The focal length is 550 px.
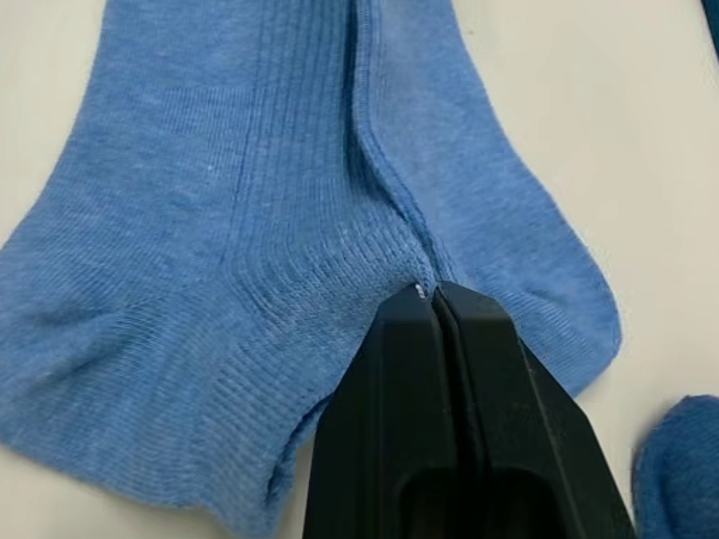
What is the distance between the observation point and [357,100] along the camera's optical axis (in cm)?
11.6

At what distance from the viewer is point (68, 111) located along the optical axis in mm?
129

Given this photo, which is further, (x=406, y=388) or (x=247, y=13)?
(x=247, y=13)

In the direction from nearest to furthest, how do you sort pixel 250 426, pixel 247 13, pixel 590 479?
pixel 590 479 → pixel 250 426 → pixel 247 13

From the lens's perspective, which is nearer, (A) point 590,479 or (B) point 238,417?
(A) point 590,479

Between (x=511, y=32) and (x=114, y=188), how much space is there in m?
0.138

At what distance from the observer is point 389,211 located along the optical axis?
0.105 meters

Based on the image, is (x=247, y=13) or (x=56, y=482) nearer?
(x=56, y=482)

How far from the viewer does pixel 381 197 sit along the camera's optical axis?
0.109 meters

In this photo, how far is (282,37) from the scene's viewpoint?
5.53 inches

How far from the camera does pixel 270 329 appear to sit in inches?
4.08

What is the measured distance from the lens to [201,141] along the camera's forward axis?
0.127 metres

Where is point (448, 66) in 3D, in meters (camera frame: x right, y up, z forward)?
(0.026, 0.059, 0.157)

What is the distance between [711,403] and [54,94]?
0.186 metres

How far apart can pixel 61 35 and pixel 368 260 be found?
99 mm

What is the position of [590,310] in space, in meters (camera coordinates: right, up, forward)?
(0.060, -0.011, 0.140)

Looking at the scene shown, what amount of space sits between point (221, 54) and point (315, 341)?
0.081m

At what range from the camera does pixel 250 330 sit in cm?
10.4

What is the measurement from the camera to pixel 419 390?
6.5cm

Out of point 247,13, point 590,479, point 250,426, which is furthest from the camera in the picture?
point 247,13

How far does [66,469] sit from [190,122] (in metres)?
0.076

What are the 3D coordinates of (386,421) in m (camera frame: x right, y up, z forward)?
(0.003, -0.017, 0.061)
